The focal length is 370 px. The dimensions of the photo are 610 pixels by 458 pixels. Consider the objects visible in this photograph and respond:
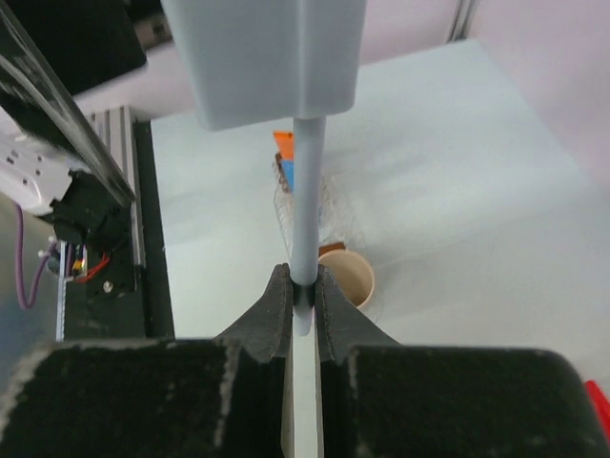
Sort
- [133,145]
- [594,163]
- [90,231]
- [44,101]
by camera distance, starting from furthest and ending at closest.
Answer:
1. [133,145]
2. [594,163]
3. [90,231]
4. [44,101]

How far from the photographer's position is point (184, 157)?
688mm

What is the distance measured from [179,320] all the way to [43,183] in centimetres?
25.0

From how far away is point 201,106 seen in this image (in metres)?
0.08

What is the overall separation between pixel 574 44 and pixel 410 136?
0.27m

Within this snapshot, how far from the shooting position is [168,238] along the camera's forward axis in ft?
2.00

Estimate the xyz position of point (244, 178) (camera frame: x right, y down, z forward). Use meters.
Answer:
(-0.113, -0.092, 0.654)

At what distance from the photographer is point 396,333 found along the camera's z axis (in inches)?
20.21

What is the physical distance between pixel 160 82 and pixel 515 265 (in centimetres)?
71.8

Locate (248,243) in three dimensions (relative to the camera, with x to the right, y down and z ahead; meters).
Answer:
(-0.097, 0.020, 0.595)

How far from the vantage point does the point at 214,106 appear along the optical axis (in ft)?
0.27

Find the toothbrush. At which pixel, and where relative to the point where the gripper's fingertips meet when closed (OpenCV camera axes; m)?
[306, 200], offset (0.000, -0.025, -0.045)

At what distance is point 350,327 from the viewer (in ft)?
0.28

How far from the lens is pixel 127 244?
1.947 feet

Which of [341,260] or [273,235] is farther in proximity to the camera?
[273,235]

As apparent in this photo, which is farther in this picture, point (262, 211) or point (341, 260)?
point (262, 211)

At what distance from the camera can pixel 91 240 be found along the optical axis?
531 millimetres

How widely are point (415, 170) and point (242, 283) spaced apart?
34.5cm
